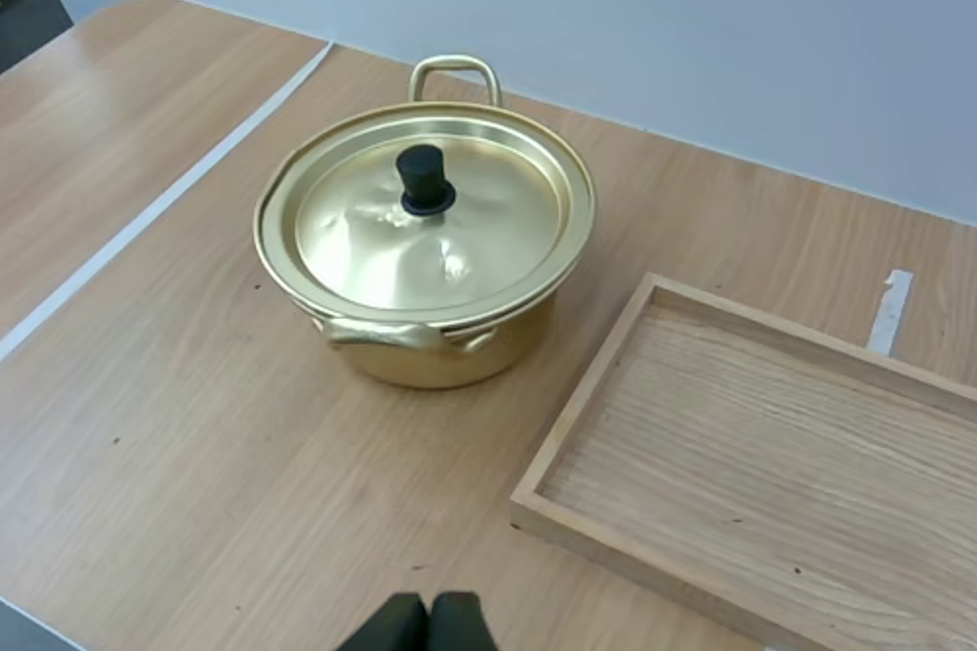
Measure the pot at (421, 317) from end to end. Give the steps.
Physical size ≈ 16.5 cm
Endpoints: (342, 123), (538, 344)
Size in pixels = √((538 − 342)² + (344 − 123)²) = 295 px
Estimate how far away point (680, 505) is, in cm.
35.7
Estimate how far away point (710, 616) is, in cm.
33.4
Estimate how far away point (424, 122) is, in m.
0.42
